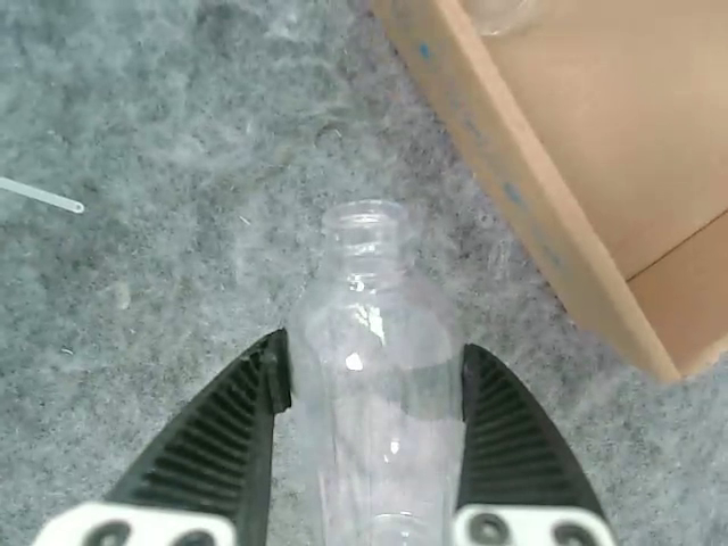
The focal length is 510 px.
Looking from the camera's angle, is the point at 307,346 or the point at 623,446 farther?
the point at 623,446

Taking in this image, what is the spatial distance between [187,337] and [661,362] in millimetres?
145

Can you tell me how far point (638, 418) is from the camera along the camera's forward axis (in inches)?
8.01

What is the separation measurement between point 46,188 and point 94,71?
4.0 centimetres

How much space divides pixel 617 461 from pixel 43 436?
0.216 m

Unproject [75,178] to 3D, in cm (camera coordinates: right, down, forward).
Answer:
(-9.4, -3.0, 16.2)

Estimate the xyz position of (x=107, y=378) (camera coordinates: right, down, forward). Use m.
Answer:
(-0.092, 0.036, 0.177)

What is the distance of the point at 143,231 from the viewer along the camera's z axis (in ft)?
0.549

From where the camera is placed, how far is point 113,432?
0.596ft

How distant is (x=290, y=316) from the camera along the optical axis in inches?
6.99

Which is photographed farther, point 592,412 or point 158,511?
point 592,412

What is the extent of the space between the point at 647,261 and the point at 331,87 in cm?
12.5

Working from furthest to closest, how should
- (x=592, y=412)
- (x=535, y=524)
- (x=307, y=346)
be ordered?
(x=592, y=412)
(x=307, y=346)
(x=535, y=524)

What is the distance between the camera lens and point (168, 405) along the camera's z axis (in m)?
0.181

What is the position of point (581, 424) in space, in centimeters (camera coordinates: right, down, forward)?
(8.1, 5.9, 20.2)

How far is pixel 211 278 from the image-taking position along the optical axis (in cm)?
17.2

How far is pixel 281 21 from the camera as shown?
15.9 cm

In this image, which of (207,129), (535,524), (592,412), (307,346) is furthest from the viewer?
(592,412)

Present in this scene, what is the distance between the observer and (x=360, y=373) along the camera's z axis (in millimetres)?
139

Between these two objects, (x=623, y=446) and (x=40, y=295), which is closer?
(x=40, y=295)

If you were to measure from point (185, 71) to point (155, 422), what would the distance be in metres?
0.119

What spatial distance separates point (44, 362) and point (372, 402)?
4.56 inches

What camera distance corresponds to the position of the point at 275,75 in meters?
0.162
